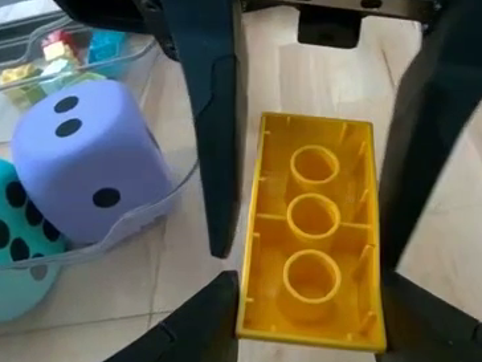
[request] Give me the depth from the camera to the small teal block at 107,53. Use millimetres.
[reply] Approximately 459 mm
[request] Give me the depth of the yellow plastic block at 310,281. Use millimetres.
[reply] Approximately 101 mm
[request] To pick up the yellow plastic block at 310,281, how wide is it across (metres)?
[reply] Approximately 0.031 m
